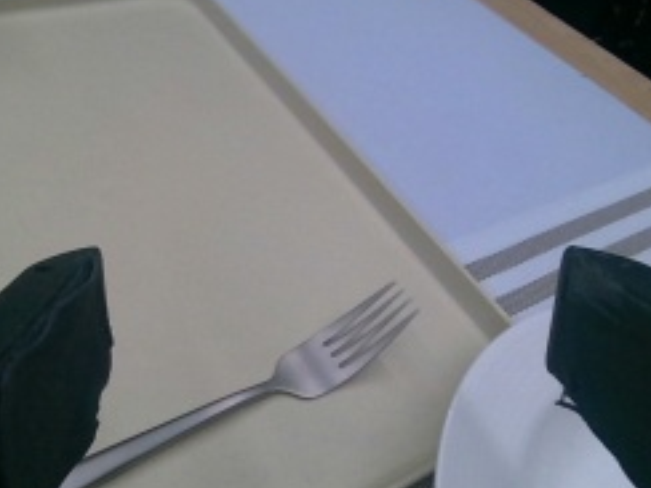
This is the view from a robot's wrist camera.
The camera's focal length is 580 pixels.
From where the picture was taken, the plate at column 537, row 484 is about 212mm away.
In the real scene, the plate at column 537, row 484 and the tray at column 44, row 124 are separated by 292mm, point to point.
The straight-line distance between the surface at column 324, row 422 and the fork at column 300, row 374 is 22mm.
